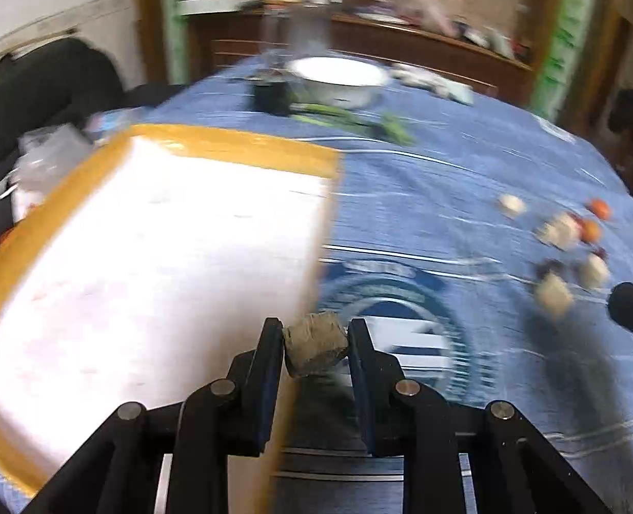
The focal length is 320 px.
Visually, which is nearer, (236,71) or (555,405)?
(555,405)

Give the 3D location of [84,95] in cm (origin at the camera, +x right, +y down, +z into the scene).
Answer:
(-78.7, -54.1, 75.3)

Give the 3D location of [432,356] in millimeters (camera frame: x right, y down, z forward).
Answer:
(78, 68, 197)

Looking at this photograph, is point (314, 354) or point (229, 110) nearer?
point (314, 354)

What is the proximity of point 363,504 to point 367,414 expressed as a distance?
0.366 ft

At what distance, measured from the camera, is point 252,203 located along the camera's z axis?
27.4 cm

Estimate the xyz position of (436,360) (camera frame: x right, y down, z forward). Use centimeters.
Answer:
(8.0, 7.0, 19.5)

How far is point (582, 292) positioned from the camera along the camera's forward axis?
0.241 meters

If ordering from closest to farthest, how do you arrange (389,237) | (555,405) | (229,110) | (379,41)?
(555,405) → (389,237) → (229,110) → (379,41)

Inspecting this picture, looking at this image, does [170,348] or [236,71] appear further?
[236,71]

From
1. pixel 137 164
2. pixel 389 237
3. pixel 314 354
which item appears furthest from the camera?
pixel 137 164

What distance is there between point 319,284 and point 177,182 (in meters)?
0.174

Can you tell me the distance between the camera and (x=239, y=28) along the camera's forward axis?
0.839m

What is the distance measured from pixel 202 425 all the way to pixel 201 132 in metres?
0.288

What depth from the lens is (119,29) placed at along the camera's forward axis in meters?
0.942

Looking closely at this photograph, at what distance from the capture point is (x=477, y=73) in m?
0.778

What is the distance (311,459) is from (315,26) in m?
0.576

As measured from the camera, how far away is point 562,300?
8.05 inches

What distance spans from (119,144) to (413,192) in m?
0.310

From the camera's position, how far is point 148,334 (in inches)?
7.11

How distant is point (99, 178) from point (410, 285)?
30.2cm

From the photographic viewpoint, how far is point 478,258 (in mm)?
259

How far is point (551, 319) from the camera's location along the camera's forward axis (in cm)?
21.8
